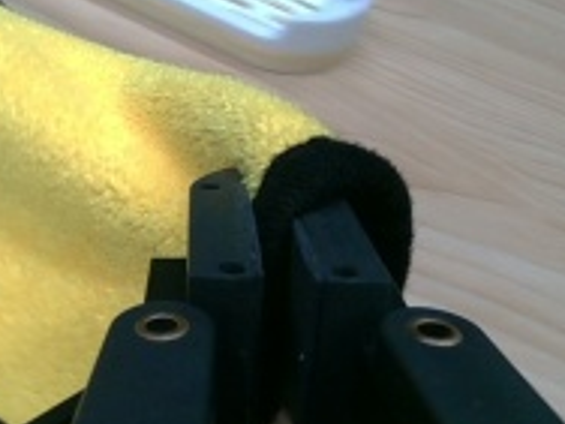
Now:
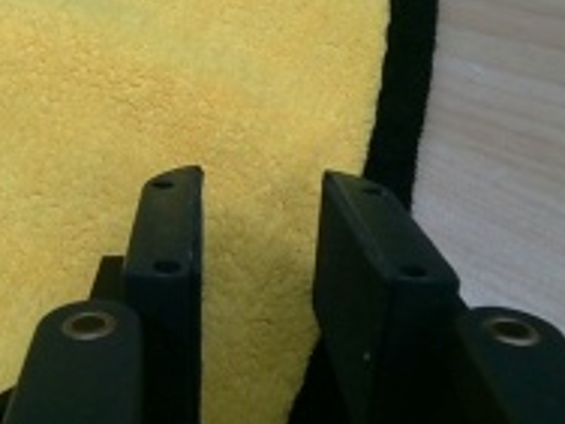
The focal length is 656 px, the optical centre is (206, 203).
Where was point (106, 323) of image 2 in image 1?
on the gripper
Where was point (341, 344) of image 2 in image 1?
on the gripper
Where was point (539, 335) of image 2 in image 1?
on the gripper
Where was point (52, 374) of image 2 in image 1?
on the gripper
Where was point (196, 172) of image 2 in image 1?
on the gripper
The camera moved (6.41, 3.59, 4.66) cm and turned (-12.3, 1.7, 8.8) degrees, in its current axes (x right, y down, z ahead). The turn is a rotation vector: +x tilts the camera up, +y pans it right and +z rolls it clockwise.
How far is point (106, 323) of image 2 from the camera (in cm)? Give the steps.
In image 1: it moves with the camera, so can't triangulate
Depth by eye ≈ 7.2 cm
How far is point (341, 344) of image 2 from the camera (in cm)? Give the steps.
In image 1: it moves with the camera, so can't triangulate
Depth by eye ≈ 8.9 cm
